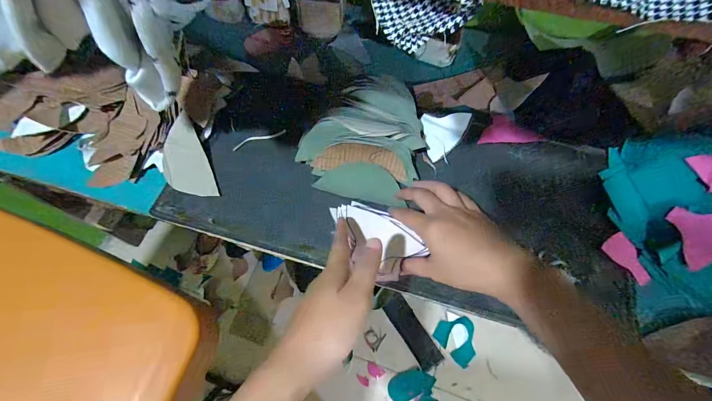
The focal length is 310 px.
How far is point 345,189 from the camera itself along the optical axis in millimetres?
374

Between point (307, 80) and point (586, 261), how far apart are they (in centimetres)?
42.2

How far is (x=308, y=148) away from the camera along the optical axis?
0.37m

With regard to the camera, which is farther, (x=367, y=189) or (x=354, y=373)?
(x=354, y=373)

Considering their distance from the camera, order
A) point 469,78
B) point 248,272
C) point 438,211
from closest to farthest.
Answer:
point 438,211 → point 469,78 → point 248,272

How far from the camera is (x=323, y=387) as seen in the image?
80.3 centimetres

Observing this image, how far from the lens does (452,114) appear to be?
16.24 inches

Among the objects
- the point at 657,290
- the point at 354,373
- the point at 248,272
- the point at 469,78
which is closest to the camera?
the point at 657,290

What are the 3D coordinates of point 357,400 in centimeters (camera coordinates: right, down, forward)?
(0.4, 51.8, 80.1)

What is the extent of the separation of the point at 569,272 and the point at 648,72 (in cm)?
29.7

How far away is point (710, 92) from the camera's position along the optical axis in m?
0.39

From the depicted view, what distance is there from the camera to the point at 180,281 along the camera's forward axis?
95.4cm

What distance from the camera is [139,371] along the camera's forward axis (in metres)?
0.59

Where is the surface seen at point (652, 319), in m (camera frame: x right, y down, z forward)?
(0.298, 0.119, 0.310)

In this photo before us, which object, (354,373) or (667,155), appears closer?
(667,155)

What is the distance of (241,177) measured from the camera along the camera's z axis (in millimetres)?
381

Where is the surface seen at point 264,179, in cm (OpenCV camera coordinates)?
(-11.3, -2.6, 38.3)

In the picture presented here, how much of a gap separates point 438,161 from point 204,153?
0.954 feet

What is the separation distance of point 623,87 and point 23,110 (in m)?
0.79

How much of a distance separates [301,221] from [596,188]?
1.147 feet

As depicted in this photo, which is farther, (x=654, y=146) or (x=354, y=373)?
(x=354, y=373)

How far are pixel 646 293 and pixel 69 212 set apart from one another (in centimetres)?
107.7

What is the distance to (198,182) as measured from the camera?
0.37 m
